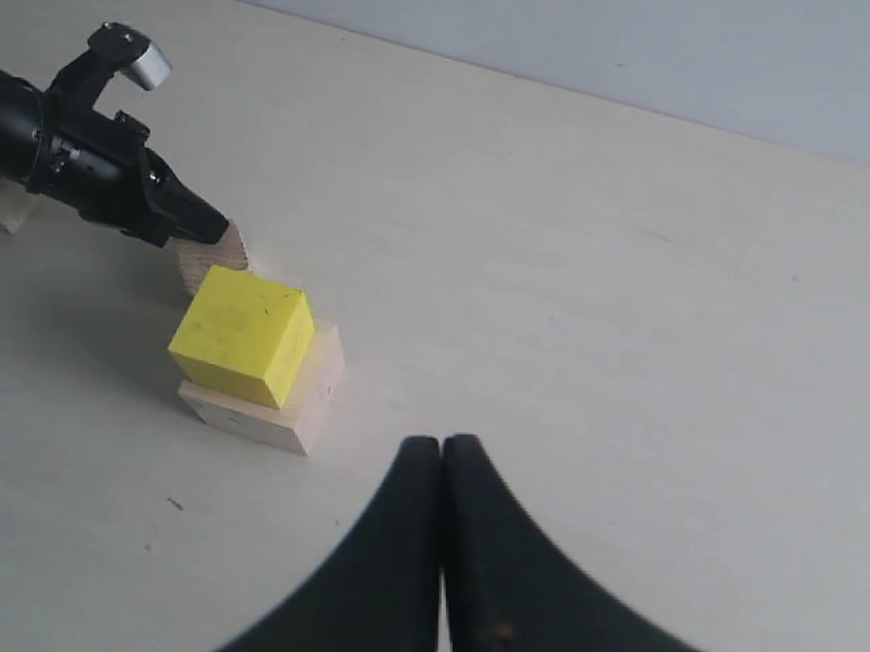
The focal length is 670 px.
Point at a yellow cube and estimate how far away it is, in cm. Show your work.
Location: (242, 338)
Edge pixels: (186, 315), (304, 356)
Apparent size = √((304 − 186)² + (356 − 315)²) = 125 px
Actual size ≈ 7.8 cm
Distance from the camera = focal length × actual size / apparent size = 670 × 7.8 / 125 = 41.8 cm
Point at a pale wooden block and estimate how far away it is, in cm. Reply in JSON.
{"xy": [291, 428], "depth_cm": 43.8}
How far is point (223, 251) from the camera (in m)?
0.496
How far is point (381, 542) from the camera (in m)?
0.081
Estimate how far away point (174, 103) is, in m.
0.656
